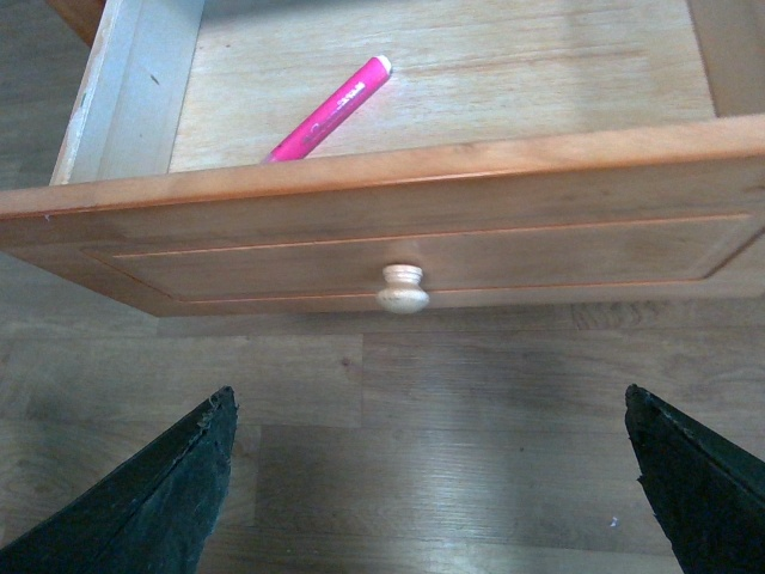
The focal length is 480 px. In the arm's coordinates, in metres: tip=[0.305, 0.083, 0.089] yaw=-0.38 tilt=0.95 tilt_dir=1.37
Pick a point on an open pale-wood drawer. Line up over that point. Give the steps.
Open pale-wood drawer: at (514, 72)
Spot straight below the gripper: (485, 476)
Offset right in the image: about 0.043 m
Offset up in the image: about 0.227 m
Image right, in the arm's axes = (cos(yaw), sin(yaw)) = (cos(-0.38), sin(-0.38)) = (0.929, -0.371)
Image up, in the arm's axes = (-sin(yaw), cos(yaw)) = (0.371, 0.929)
Move = offset right * image right + offset up * image up = 0.043 * (0.929, -0.371) + 0.227 * (0.371, 0.929) = (0.124, 0.195) m
Target = tip + move = (0.305, 0.083) + (0.124, 0.195) = (0.429, 0.278) m
Distance to move = sqrt(0.124^2 + 0.195^2) = 0.231 m
Lined up before the move (within 0.02 m)? 0.231 >= 0.02, so no
